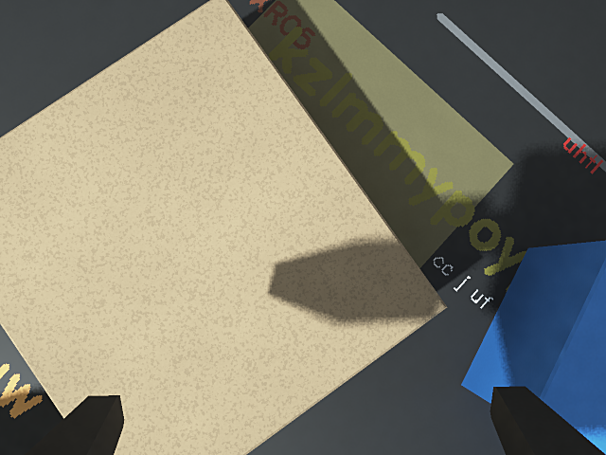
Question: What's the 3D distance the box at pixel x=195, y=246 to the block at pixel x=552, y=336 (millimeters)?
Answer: 108 millimetres.

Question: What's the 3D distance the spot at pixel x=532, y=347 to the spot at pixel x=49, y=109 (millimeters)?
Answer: 165 millimetres.

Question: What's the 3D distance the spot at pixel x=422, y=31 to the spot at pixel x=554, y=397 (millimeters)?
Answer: 139 millimetres.

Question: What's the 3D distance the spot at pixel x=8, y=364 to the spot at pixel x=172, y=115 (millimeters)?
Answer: 108 millimetres.

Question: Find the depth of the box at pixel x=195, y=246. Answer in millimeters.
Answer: 174 millimetres.

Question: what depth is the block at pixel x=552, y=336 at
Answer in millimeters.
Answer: 161 millimetres.

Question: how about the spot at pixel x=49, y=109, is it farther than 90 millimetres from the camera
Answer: Yep.

